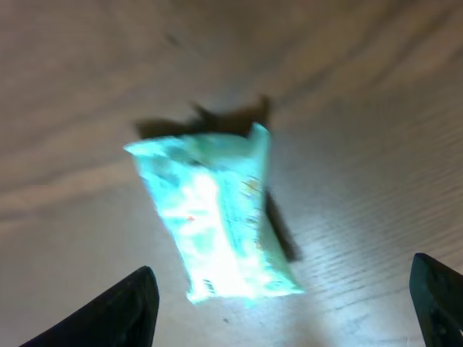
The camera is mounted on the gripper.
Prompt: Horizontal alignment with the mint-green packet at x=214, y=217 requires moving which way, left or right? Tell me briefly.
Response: Going by the photo, left.

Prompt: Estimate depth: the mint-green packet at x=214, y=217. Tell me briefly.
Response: 18.2 cm or so.

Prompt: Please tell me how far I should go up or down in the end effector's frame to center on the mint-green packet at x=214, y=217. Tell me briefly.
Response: Shift 2.9 cm down.

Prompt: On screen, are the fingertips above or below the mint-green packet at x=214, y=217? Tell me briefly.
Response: The fingertips appear below the mint-green packet at x=214, y=217 in the picture.

